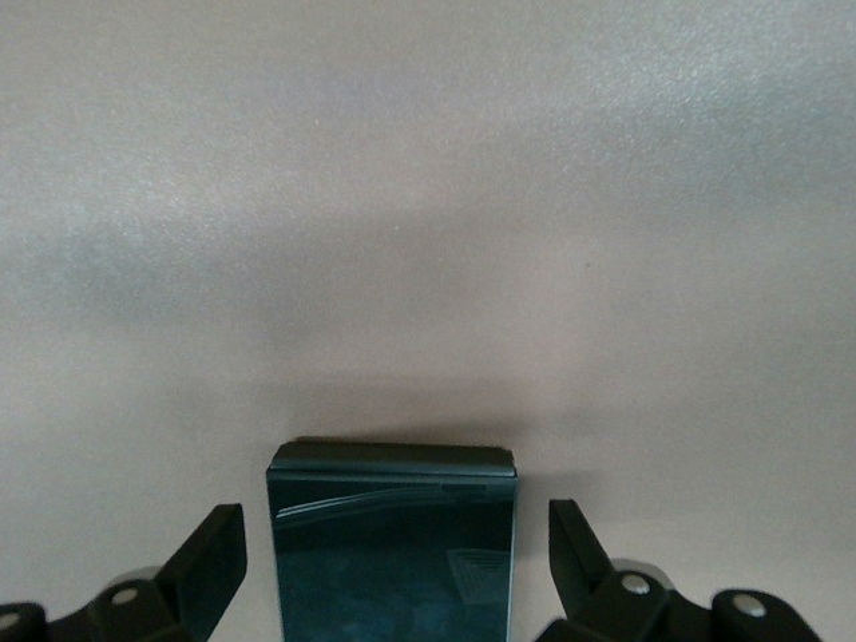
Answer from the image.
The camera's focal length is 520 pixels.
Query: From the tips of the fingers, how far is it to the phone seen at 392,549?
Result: 16 mm
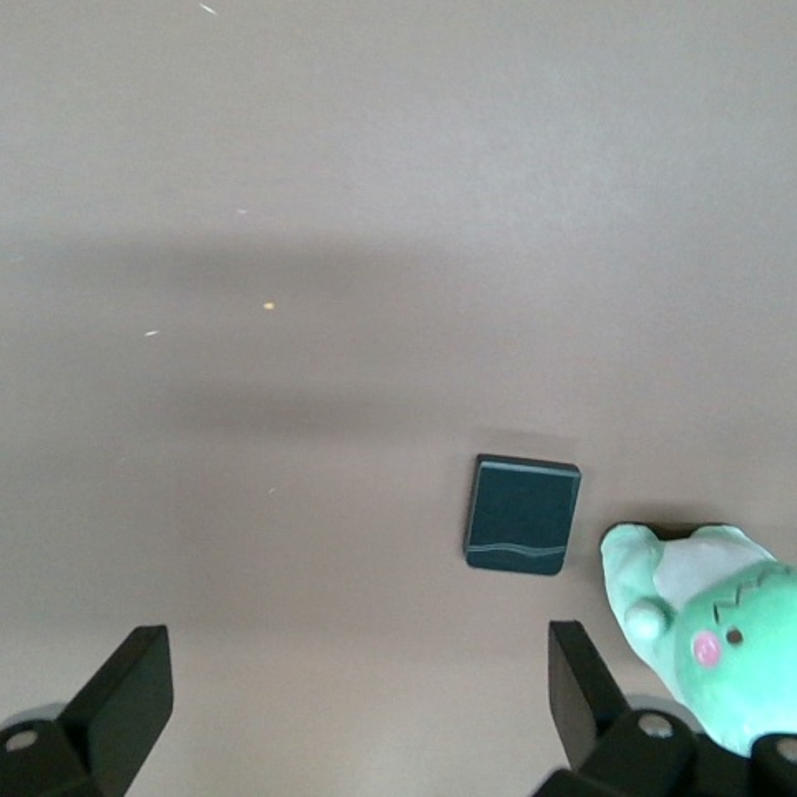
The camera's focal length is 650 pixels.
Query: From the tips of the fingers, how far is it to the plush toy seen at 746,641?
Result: 246 mm
